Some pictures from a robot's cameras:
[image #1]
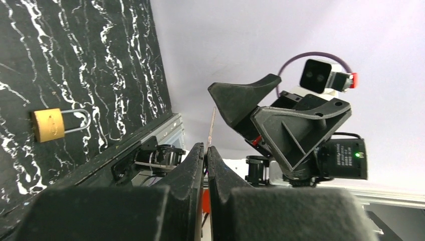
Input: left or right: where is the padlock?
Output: Left.
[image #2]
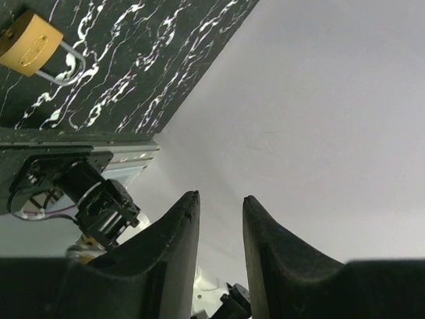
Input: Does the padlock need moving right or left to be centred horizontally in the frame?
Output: Right.
